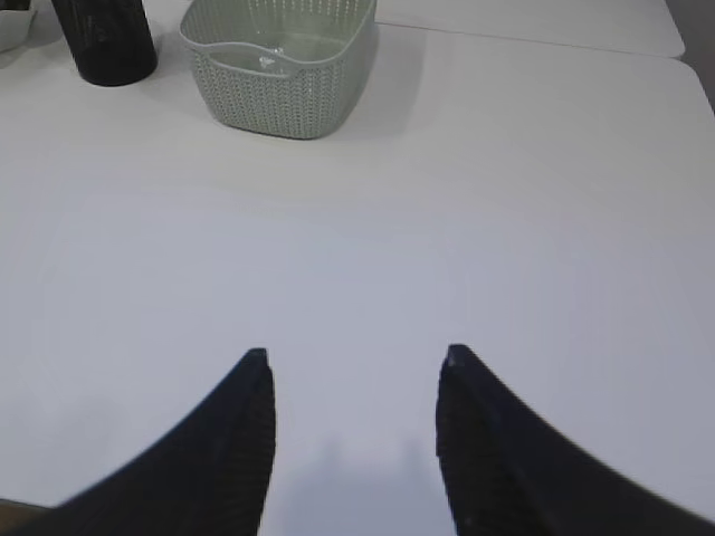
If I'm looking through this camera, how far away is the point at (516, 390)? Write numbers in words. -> Thirty-seven centimetres
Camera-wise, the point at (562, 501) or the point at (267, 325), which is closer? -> The point at (562, 501)
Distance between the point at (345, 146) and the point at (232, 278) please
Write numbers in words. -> Eighteen centimetres
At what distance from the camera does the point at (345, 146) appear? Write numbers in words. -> Fifty-two centimetres
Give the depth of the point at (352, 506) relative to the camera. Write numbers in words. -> Thirty-two centimetres
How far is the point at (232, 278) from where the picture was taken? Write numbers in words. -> Forty-one centimetres
